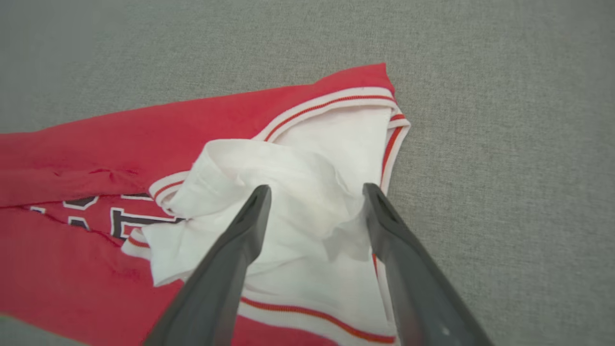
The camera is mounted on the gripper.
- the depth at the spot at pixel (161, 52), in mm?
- Close to 207 mm.
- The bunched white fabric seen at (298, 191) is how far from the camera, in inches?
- I'd say 4.8 in.
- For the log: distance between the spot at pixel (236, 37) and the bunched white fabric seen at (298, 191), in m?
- About 0.160 m.
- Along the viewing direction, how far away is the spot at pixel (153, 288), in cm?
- Estimated at 14.4 cm.
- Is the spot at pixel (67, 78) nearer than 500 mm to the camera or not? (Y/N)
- Y
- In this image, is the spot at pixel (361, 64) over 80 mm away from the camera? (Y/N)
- Y
